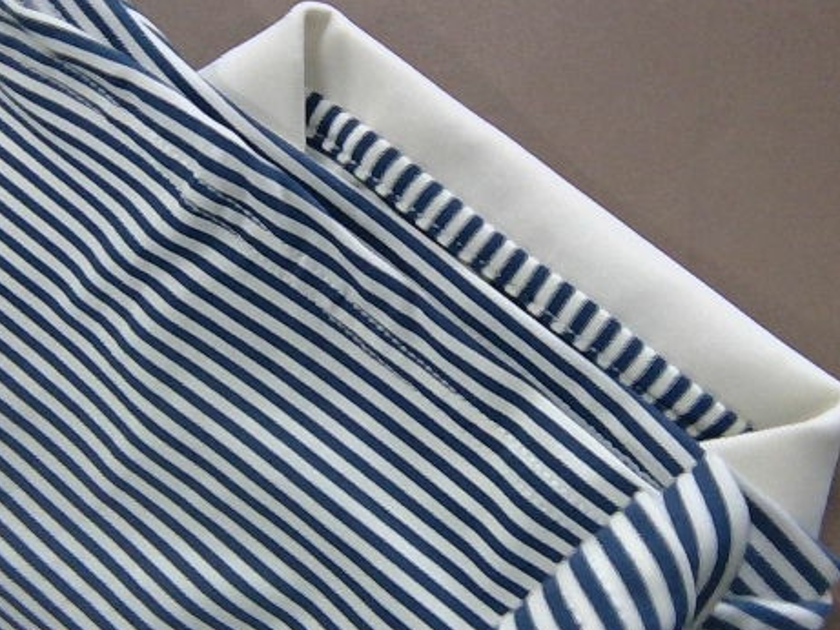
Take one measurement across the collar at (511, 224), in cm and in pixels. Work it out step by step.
Actual span ≈ 17.1 cm
Opposite edges: (258, 35), (835, 465)
Apparent span = √((835 − 258)² + (465 − 35)²) = 720 px
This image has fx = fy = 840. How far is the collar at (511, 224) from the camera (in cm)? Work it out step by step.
Distance = focal length × actual span ÷ apparent span = 840 × 17.1 ÷ 720 = 20.0 cm
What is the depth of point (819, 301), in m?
0.20
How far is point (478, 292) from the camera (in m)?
0.20
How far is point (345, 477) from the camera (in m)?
0.21
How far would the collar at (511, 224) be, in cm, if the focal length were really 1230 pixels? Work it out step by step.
Distance = focal length × actual span ÷ apparent span = 1230 × 17.1 ÷ 720 = 29.2 cm
